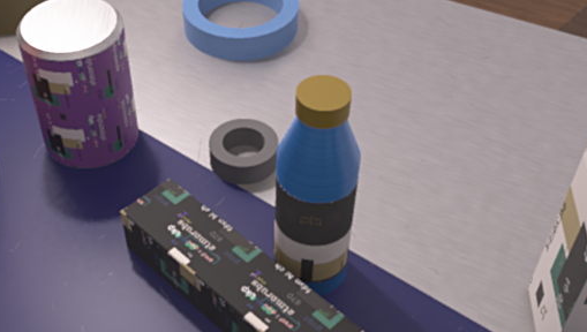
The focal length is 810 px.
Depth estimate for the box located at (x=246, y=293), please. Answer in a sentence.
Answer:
In camera coordinates, the box located at (x=246, y=293) has a depth of 484 mm.
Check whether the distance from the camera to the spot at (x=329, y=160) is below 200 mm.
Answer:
No
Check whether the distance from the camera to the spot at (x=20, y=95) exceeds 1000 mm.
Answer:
No
